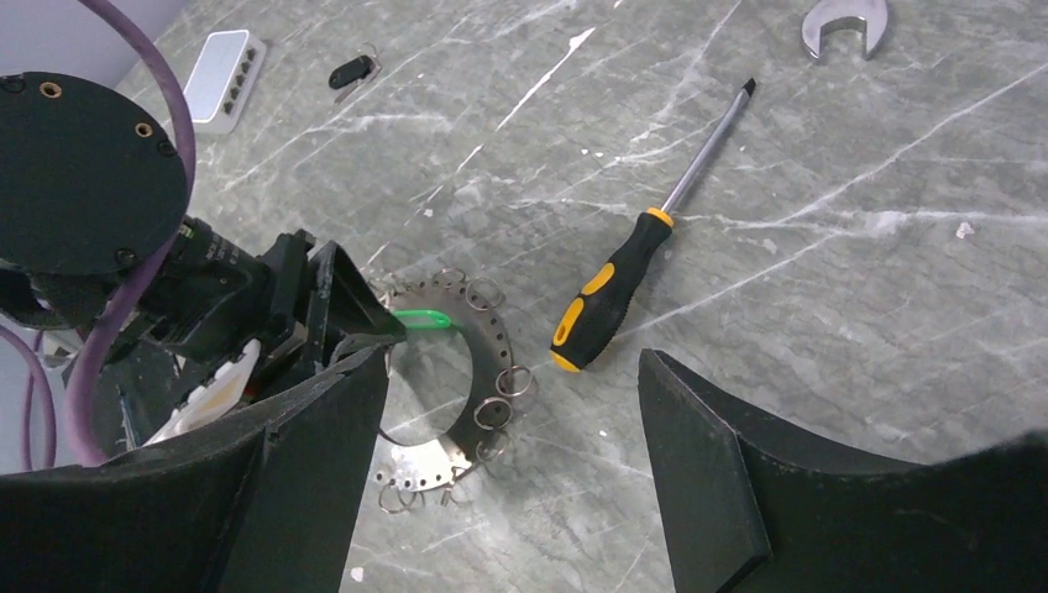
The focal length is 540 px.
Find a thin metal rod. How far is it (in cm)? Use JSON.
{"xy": [740, 101], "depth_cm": 31.2}
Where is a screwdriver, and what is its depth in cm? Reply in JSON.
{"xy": [595, 314], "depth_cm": 28.8}
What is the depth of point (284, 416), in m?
0.093
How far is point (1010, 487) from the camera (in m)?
0.038
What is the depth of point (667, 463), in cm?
11.8
